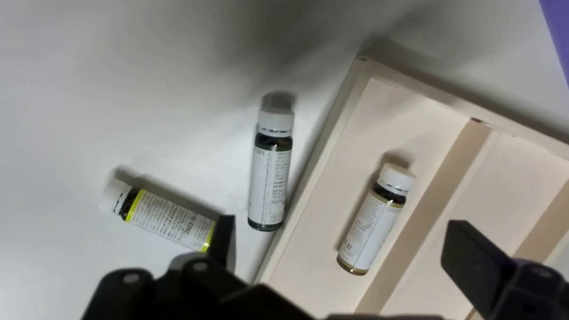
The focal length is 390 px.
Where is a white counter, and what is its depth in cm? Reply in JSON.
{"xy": [60, 111], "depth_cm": 24.4}
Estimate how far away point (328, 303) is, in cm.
30.5
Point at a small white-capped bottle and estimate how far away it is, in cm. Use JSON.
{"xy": [372, 225], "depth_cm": 25.5}
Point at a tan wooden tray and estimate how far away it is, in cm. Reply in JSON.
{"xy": [319, 291], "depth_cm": 30.1}
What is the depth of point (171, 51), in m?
0.232
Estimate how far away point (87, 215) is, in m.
0.272
